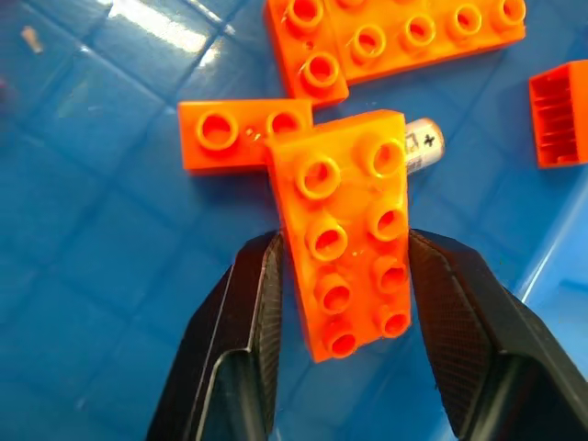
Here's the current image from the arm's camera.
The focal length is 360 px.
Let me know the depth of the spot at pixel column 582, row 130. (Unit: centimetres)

11.7 centimetres from the camera.

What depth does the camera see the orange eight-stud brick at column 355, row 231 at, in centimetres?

Roughly 9.1 centimetres from the viewpoint.

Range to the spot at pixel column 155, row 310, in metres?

The spot at pixel column 155, row 310 sits about 0.096 metres away.

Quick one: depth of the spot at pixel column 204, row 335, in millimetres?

Roughly 64 millimetres from the viewpoint.

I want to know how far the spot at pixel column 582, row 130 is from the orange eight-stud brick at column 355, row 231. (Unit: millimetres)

Straight line: 89 millimetres.

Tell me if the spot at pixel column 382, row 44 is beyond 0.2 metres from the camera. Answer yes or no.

No.

